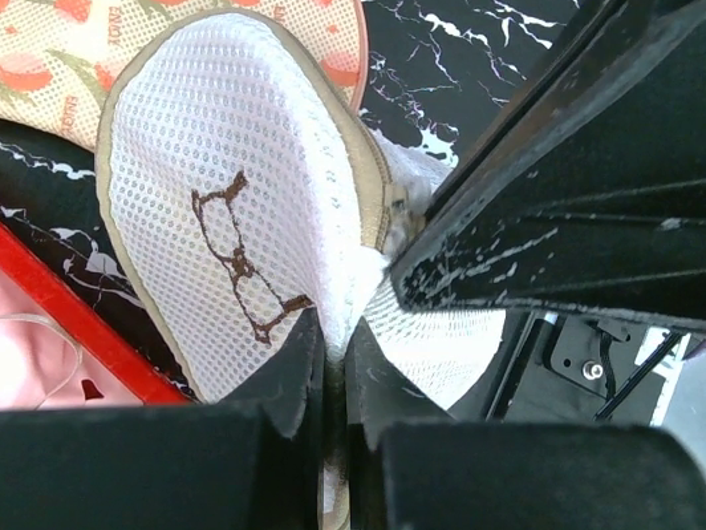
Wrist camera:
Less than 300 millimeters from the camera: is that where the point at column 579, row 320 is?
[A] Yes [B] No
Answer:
[B] No
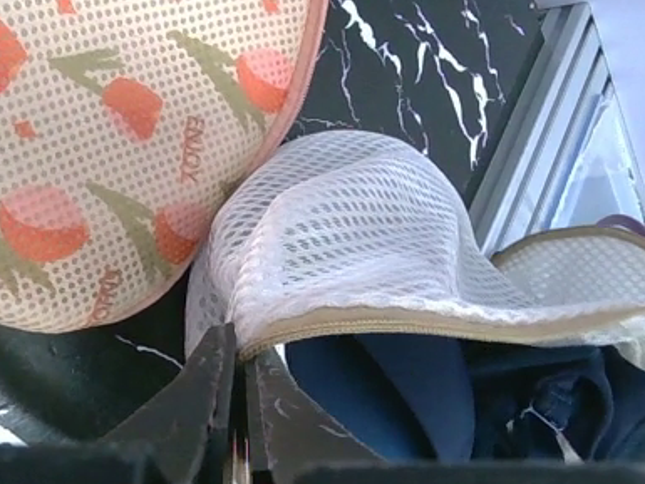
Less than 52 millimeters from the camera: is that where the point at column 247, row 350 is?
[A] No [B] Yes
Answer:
[A] No
